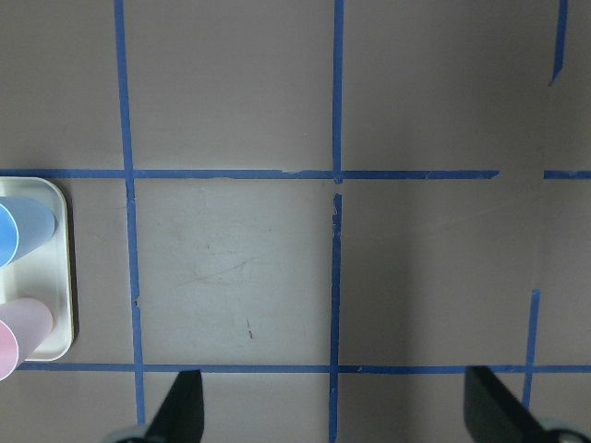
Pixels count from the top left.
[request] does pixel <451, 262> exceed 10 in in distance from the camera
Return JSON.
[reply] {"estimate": true}
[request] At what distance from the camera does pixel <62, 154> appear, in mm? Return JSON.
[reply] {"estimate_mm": 492}
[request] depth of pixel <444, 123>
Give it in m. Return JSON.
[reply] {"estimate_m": 0.486}
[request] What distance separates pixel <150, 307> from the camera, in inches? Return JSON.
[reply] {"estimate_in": 20.4}
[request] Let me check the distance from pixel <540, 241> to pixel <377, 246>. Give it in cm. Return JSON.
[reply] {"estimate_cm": 19.4}
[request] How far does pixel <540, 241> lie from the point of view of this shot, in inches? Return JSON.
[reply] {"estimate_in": 20.0}
